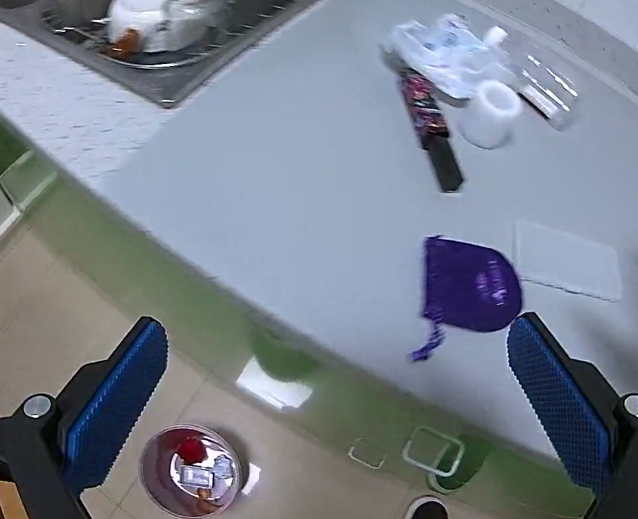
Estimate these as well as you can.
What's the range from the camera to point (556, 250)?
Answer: 29.1 cm
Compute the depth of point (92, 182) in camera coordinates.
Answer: 26.9 cm
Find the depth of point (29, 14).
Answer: 37.4 cm
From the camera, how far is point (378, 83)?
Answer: 35.5 cm
